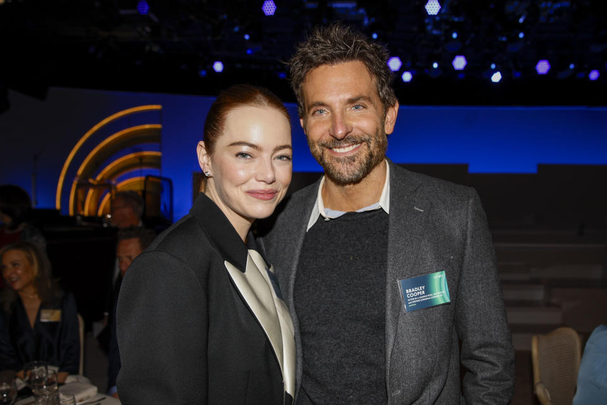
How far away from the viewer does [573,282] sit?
20.2 ft

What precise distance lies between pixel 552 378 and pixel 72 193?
10083 millimetres

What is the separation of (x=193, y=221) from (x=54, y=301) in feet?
7.84

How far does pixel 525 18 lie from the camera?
5.03 metres

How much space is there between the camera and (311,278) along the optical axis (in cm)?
158

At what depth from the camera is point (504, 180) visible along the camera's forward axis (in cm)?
648

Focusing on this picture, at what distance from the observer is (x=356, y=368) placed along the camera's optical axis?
1467 millimetres

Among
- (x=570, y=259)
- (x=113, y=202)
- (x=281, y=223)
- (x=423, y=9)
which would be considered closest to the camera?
(x=281, y=223)

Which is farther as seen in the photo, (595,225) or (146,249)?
(595,225)

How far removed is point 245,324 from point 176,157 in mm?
6542

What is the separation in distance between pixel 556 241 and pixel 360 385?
622 cm

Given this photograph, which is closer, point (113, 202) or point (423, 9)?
point (113, 202)

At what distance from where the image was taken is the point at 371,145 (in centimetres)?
159

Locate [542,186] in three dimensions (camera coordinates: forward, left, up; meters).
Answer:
(6.55, -3.76, 0.24)

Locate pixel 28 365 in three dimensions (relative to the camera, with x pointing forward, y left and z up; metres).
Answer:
(2.13, 1.41, -0.83)

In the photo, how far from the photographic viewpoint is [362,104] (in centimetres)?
158

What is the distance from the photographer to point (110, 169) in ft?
42.0

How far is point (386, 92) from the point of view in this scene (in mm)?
1658

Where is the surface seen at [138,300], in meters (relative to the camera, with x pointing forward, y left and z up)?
(1.02, 0.41, -0.24)

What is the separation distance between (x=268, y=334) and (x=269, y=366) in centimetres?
9

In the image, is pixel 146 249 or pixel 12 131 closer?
pixel 146 249

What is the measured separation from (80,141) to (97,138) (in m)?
0.37

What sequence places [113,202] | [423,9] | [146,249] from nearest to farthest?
[146,249] < [113,202] < [423,9]
